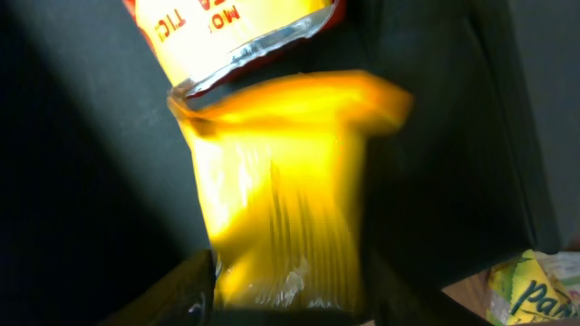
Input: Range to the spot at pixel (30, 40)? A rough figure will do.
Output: 0.13 m.
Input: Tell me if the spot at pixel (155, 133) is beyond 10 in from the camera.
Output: No
